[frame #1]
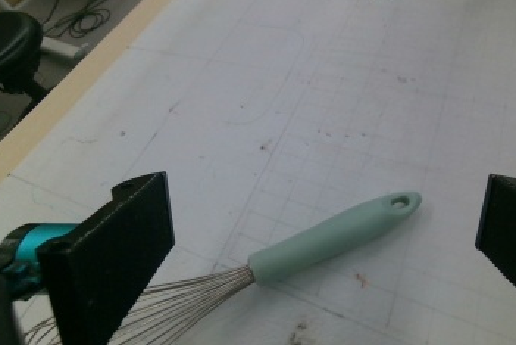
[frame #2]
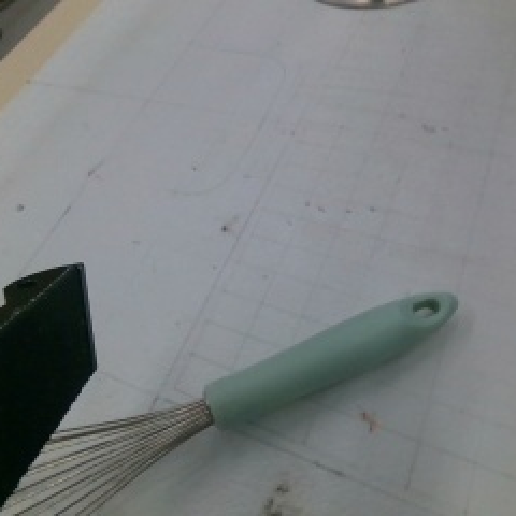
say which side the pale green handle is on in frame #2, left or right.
Right

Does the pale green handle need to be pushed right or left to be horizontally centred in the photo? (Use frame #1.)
Left

